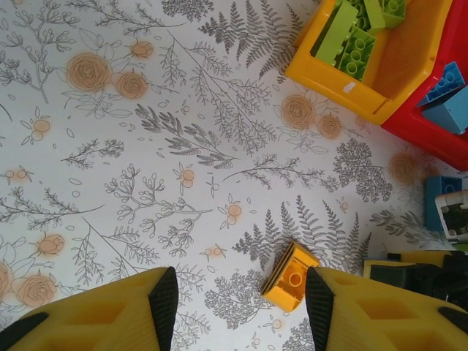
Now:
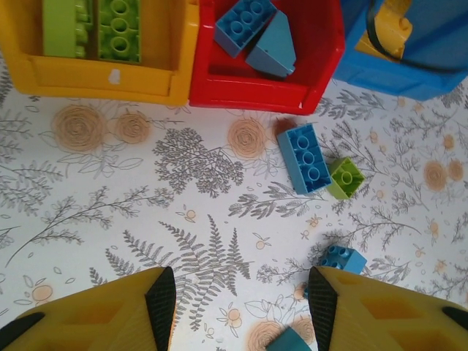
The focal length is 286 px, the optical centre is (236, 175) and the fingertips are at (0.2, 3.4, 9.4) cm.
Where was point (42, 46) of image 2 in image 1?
[316, 52]
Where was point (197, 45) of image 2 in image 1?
[418, 88]
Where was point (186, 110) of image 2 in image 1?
[367, 129]
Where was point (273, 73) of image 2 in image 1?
[444, 128]
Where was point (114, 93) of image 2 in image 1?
[340, 98]
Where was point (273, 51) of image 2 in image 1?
[455, 112]
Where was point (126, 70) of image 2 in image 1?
[359, 86]
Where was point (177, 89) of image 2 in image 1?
[383, 112]
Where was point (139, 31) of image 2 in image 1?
[366, 64]
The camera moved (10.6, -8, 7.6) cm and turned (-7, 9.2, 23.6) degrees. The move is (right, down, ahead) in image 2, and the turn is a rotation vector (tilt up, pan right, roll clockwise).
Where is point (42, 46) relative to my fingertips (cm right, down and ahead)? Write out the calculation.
Same point in image 1: (316, 52)
Lens distortion: small
Corrected for the turn = (316, 52) rotated by (7, -9.2, -23.6) degrees = (208, -2)
Disparity in x = 208 - 42 = 166 px
Pixels from centre = 208 - 236 = -28 px
Depth = (focal length · move right - pixels from centre · move ahead) / disparity = (286 · 10.6 - (-28) · 7.6) / 166 = (3031.6 - (-212.8)) / 166 = 3244.4 / 166 = 19.5 cm
Right of the camera ≈ -13.5 cm
Down from the camera ≈ -9.0 cm
Offset = (right, down, depth) - fingertips = (-13.5, -9.0, 19.5) - (0.2, 3.4, 9.4) = (-13.7, -12.4, 10.1) cm
Is that point where the fingertips would close? no
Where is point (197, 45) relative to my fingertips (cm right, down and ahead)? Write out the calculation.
Same point in image 1: (418, 88)
Lens distortion: small
Corrected for the turn = (418, 88) rotated by (7, -9.2, -23.6) degrees = (314, 0)
Disparity in x = 314 - 197 = 117 px
Pixels from centre = 314 - 236 = 78 px
Depth = (focal length · move right - pixels from centre · move ahead) / disparity = (286 · 10.6 - 78 · 7.6) / 117 = (3031.6 - 592.8) / 117 = 2438.8 / 117 = 20.8 cm
Right of the camera = (x - centre x) · depth / focal length = (197 - 236) · 20.8 / 286 = -2.8 cm
Down from the camera = (y - centre y) · depth / focal length = (45 - 175) · 20.8 / 286 = -9.5 cm
Offset = (right, down, depth) - fingertips = (-2.8, -9.5, 20.8) - (0.2, 3.4, 9.4) = (-3.0, -12.9, 11.4) cm
Is that point where the fingertips would close? no
